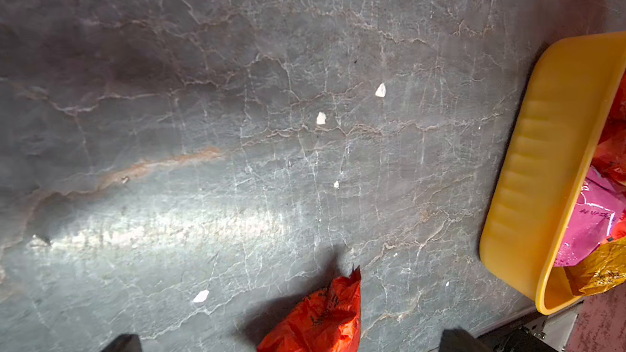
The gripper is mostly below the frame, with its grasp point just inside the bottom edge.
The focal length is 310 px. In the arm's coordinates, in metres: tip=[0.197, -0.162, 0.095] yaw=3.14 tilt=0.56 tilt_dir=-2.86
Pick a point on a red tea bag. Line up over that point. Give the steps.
Red tea bag: at (309, 348)
Where the gripper would land: (208, 226)
Error right in the image ≈ 0.045 m
Error up in the image ≈ -0.075 m
Image right, in the arm's axes = (cos(yaw), sin(yaw)) = (cos(3.14), sin(3.14)) = (-1.000, 0.002)
Image up, in the arm's axes = (-sin(yaw), cos(yaw)) = (-0.002, -1.000)
Move = error right * image right + error up * image up = 0.045 * (-1.000, 0.002) + (-0.075) * (-0.002, -1.000) = (-0.045, 0.075) m
New position = tip + move = (0.197, -0.162) + (-0.045, 0.075) = (0.152, -0.087) m
Length of the move = sqrt((-0.045)^2 + 0.075^2) = 0.087 m
Lined up before the move (within 0.02 m)? 0.087 >= 0.02, so no
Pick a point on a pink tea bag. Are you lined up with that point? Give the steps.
Pink tea bag: at (600, 205)
Where the gripper would land: (208, 226)
Error right in the image ≈ 0.294 m
Error up in the image ≈ -0.030 m, after correcting for the viewing angle (in raw pixels, the point is above the landing spot)
Image right, in the arm's axes = (cos(yaw), sin(yaw)) = (cos(3.14), sin(3.14)) = (-1.000, 0.002)
Image up, in the arm's axes = (-sin(yaw), cos(yaw)) = (-0.002, -1.000)
Move = error right * image right + error up * image up = 0.294 * (-1.000, 0.002) + (-0.030) * (-0.002, -1.000) = (-0.294, 0.031) m
New position = tip + move = (0.197, -0.162) + (-0.294, 0.031) = (-0.097, -0.131) m
Length of the move = sqrt((-0.294)^2 + 0.031^2) = 0.296 m
Lined up (within 0.02 m)? 0.296 >= 0.02, so no
